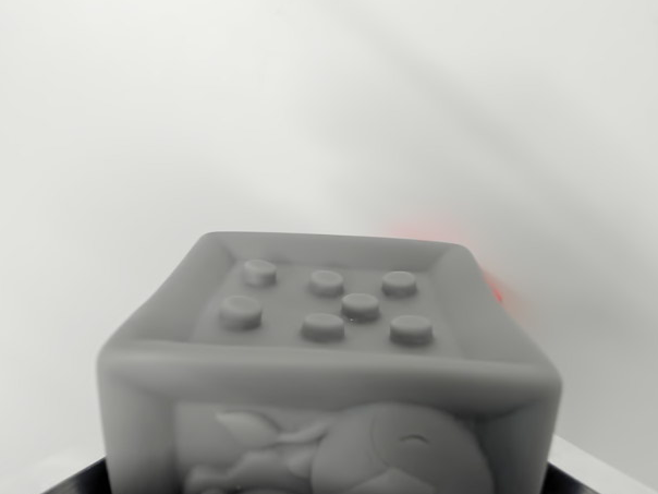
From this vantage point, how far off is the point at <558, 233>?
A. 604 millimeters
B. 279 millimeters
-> B. 279 millimeters
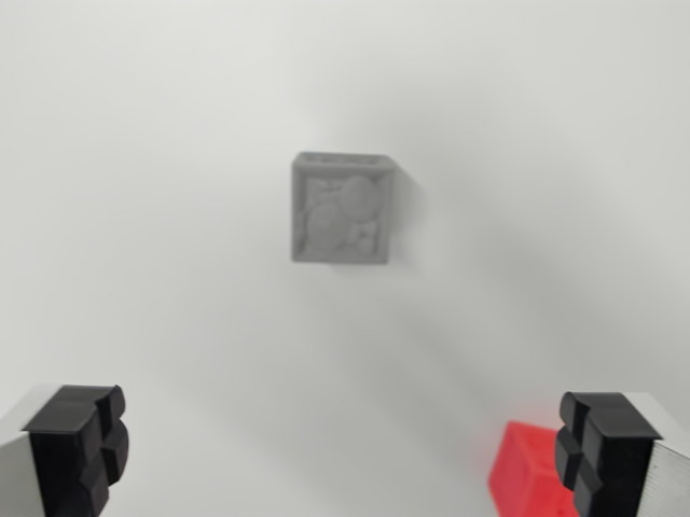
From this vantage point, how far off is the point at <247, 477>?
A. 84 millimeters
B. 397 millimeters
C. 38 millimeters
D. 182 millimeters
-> B. 397 millimeters
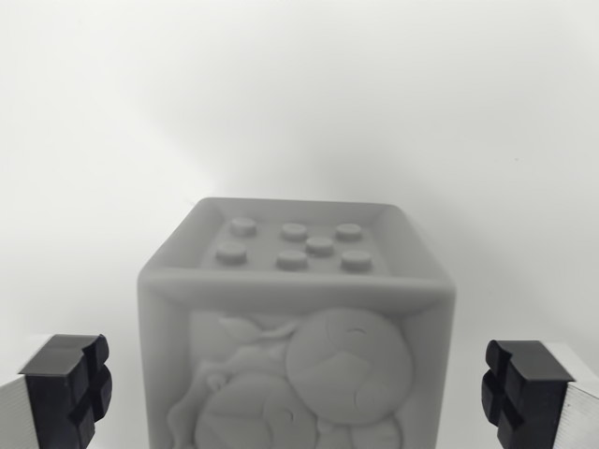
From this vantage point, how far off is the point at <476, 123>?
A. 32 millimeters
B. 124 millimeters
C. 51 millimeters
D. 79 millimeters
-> B. 124 millimeters
